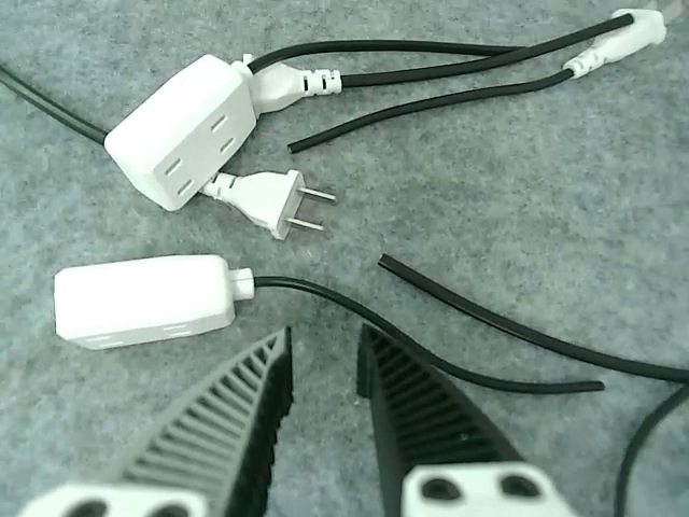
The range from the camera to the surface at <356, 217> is 0.190 metres.
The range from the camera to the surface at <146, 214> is 0.185 metres.
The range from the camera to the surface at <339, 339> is 0.174 metres.
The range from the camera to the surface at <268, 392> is 0.103 metres.
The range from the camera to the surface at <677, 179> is 0.207 metres.
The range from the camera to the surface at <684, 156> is 0.211 metres.
